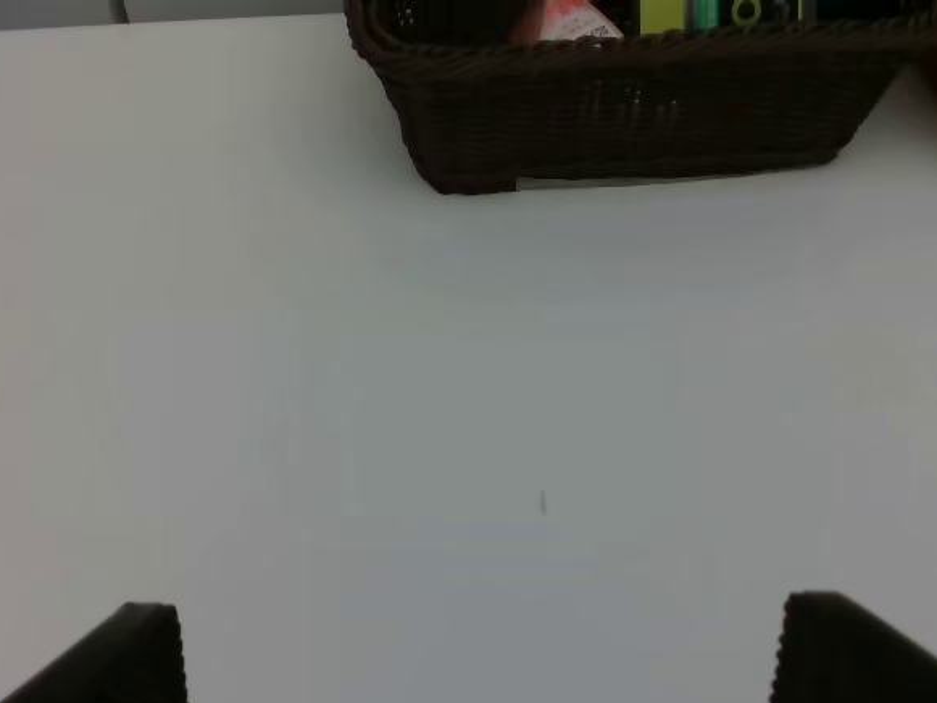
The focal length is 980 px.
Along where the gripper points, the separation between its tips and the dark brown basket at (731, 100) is 39.2 cm.
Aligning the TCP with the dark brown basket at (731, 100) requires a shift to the right.
